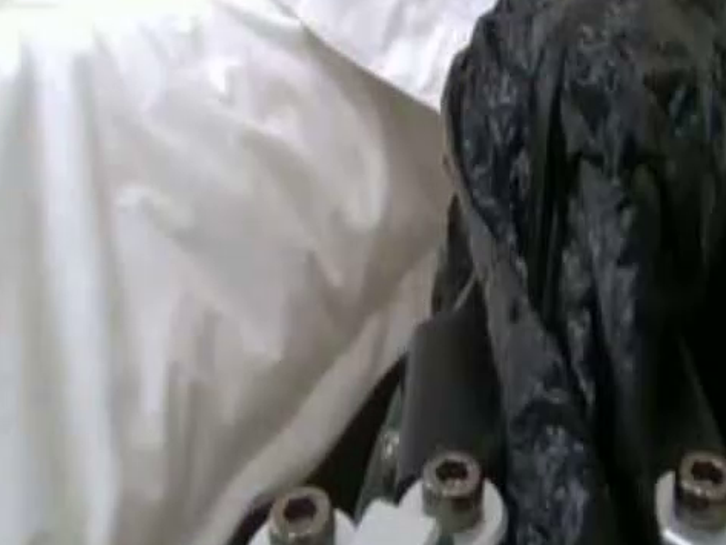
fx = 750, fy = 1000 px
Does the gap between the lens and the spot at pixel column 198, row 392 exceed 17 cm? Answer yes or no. Yes
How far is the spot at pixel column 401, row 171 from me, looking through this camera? 55.8 cm
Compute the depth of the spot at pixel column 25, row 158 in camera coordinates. 36.2 cm
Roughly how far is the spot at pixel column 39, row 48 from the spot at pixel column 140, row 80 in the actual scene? 5.0 cm
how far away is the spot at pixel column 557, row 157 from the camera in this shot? 11.6 cm
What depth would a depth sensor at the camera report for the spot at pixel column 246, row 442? 42.4 cm
